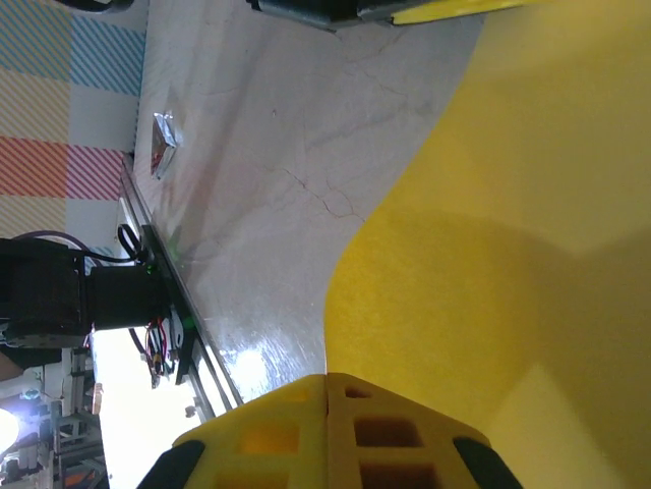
[request] Depth comparison between point <295, 256> and point <246, 422>: which is farther?
[reply] Point <295, 256>
[request] Please give distance of point <306, 192> from point <246, 422>. I need it in cm.
[reply] 13.9 cm
[request] Of point <306, 192> and point <21, 302>, which one is farther from the camera?
[reply] Point <21, 302>
[request] Tell me how far it is between point <440, 31> and point <553, 265>. I need it in cm.
[reply] 8.4 cm
